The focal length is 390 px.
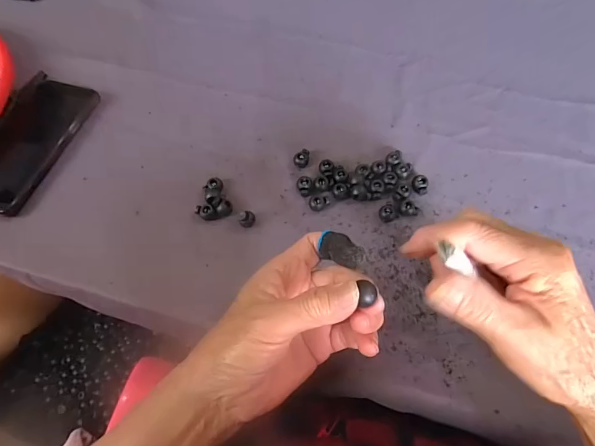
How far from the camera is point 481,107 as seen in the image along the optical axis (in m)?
0.440

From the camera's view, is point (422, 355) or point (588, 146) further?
point (588, 146)

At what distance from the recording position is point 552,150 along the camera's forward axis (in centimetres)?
40.8

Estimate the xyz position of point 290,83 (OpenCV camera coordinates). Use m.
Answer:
(-0.008, -0.161, 0.447)

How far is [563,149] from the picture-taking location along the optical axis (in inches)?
16.14

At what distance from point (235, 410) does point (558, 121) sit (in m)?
0.446

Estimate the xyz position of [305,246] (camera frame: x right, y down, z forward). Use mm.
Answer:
(6, 16, 266)

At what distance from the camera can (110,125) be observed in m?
0.427

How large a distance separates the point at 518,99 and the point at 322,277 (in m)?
0.351

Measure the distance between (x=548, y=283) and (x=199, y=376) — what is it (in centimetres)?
19.5

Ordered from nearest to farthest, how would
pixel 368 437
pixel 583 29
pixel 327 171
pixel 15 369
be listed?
pixel 368 437, pixel 327 171, pixel 583 29, pixel 15 369

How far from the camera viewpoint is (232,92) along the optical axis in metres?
0.444

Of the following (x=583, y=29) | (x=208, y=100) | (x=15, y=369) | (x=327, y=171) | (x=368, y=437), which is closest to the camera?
(x=368, y=437)

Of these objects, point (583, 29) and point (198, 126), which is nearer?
point (198, 126)

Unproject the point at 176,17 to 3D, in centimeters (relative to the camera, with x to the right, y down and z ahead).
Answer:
(-16.1, -27.3, 51.5)

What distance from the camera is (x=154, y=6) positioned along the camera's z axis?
52.6 cm

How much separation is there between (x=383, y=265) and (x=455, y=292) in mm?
155

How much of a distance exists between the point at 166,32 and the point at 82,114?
16.1 cm

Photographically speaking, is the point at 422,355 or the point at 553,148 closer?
the point at 422,355

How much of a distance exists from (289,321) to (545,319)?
0.426ft

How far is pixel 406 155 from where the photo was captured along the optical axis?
40.2 cm

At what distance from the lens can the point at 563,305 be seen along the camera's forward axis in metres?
0.194

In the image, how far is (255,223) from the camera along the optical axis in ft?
1.204
